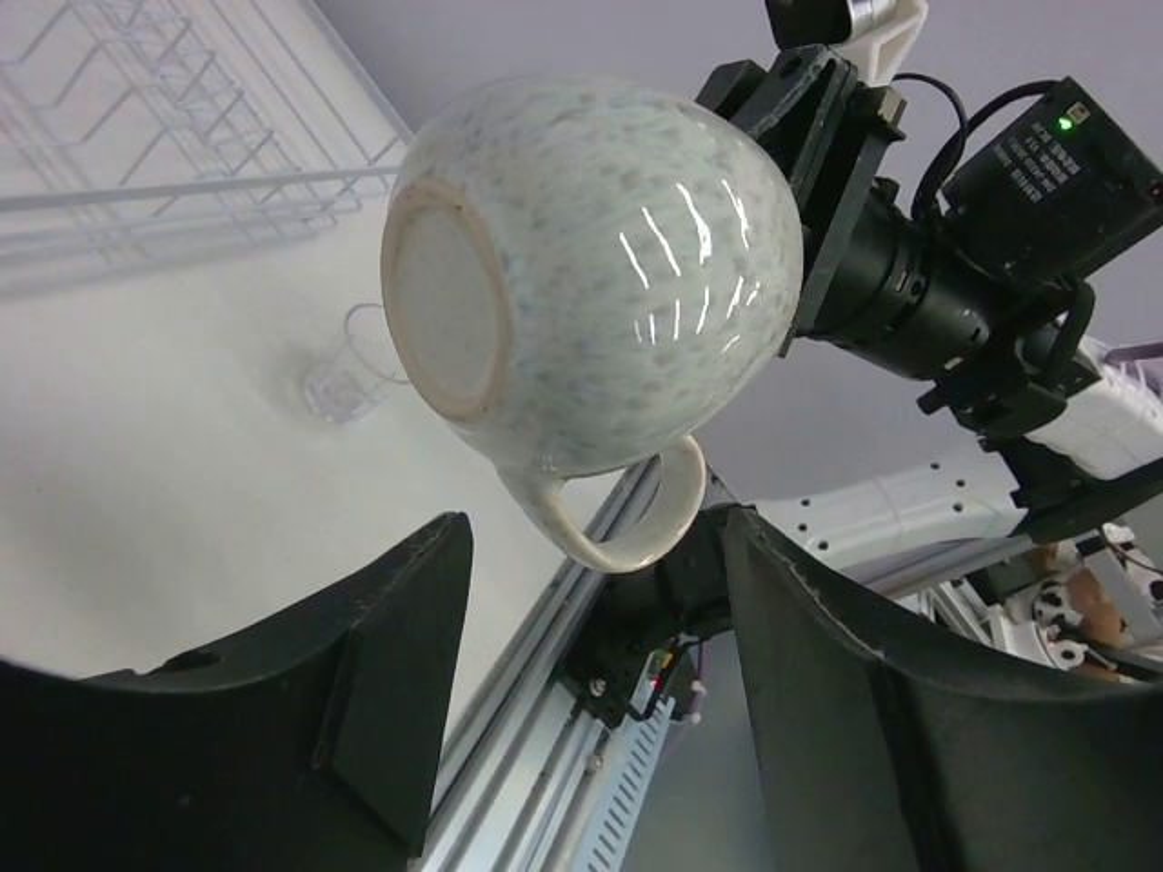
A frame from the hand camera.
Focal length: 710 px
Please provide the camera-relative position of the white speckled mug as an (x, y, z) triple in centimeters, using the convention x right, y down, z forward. (0.0, -3.1, 13.3)
